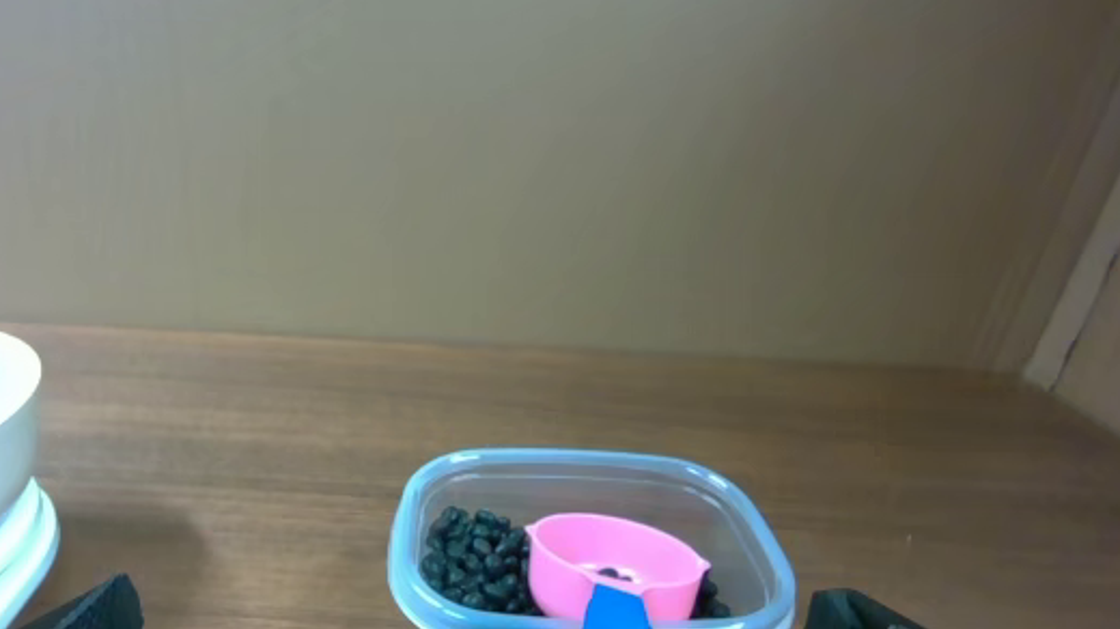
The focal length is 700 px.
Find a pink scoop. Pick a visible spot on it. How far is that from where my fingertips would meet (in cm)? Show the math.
Where the fingertips would meet: at (480, 621), depth ~ 9.5 cm
Pink scoop: at (586, 546), depth ~ 32.9 cm
Ahead = object depth - fingertip depth = 32.9 - 9.5 = 23.4 cm
Right of the fingertips ~ 5.0 cm
Down from the fingertips ~ 5.1 cm
Total distance = sqrt(ahead**2 + right**2 + down**2) = sqrt(23.4**2 + 5.0**2 + 5.1**2) = 24.5 cm
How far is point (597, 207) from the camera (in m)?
0.59
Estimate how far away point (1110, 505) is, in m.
0.47
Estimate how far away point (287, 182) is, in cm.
57.3
